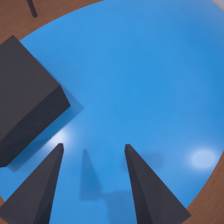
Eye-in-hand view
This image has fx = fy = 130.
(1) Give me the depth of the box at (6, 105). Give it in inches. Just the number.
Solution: 5.4
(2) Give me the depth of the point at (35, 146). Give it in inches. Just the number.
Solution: 8.2
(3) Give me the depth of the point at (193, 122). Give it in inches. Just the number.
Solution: 10.5
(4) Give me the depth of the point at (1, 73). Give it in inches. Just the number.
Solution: 5.8
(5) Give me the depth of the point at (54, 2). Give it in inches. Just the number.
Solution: 57.8
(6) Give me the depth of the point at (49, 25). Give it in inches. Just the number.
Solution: 11.6
